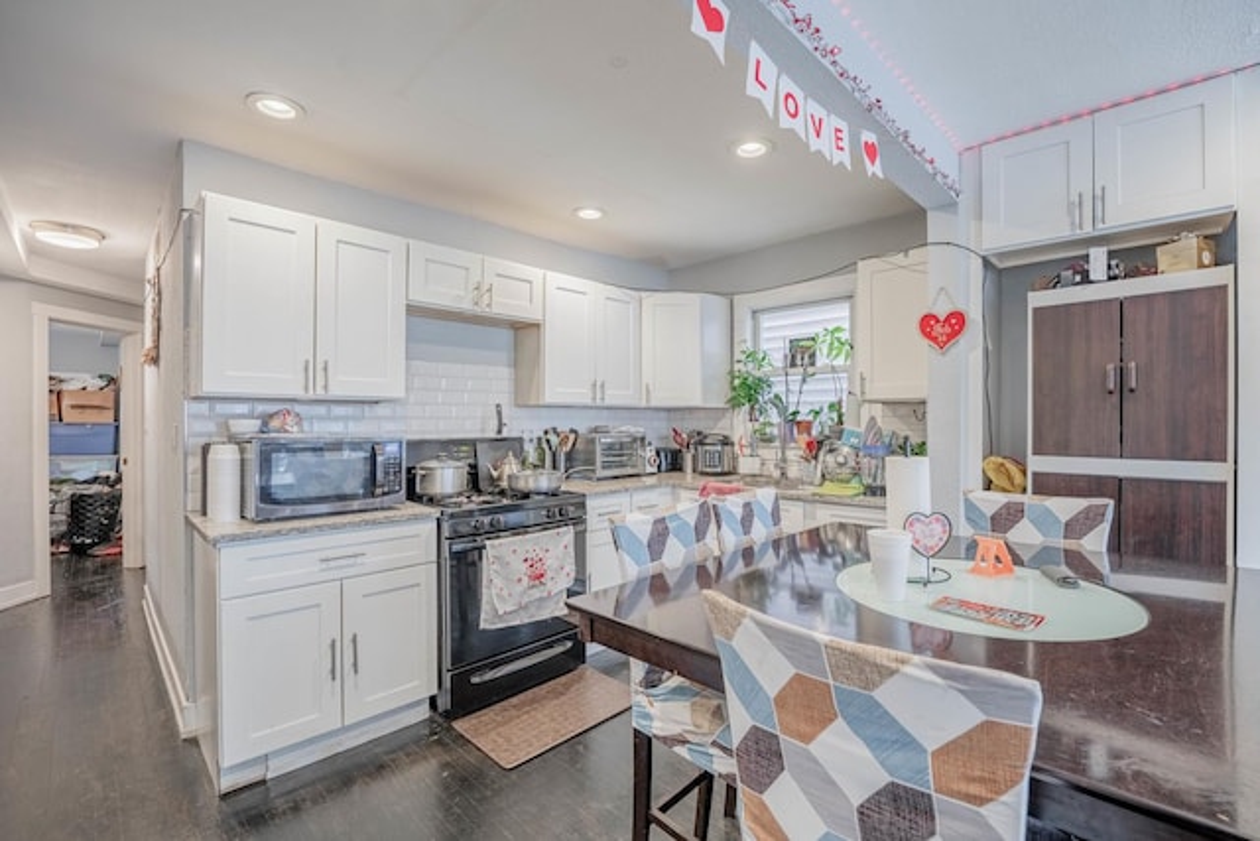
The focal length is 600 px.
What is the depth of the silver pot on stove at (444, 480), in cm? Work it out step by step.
Endpoints: (414, 478), (468, 478)
Real size ≈ 25.6 cm
Apparent size = 468 − 414 = 54 px
Distance = focal length × real size ÷ apparent size = 600 × 25.6 ÷ 54 = 284.4 cm
